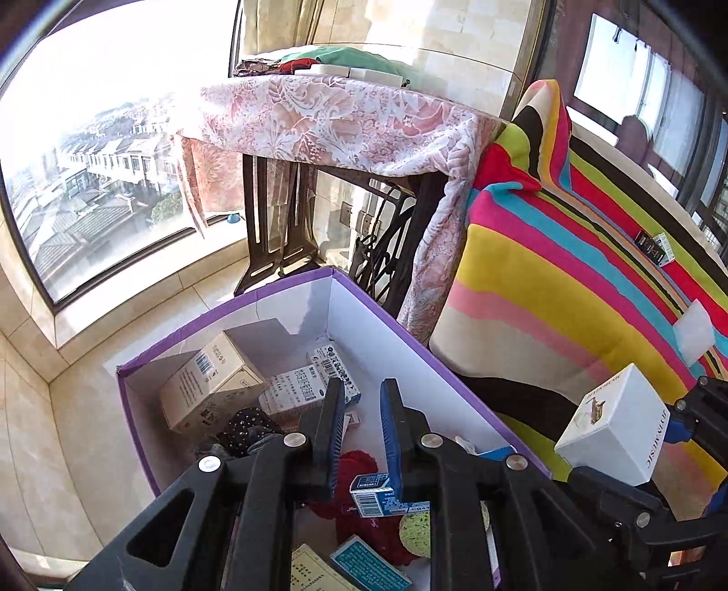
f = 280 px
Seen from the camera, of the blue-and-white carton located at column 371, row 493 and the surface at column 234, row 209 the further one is the surface at column 234, row 209.
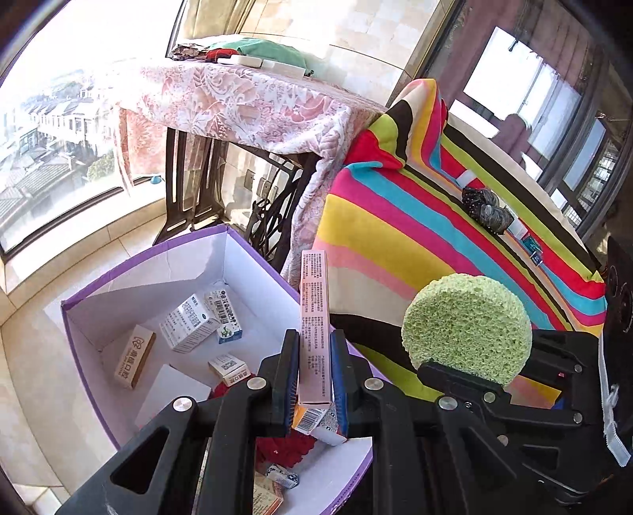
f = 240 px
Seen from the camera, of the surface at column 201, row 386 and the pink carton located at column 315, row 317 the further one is the surface at column 201, row 386.
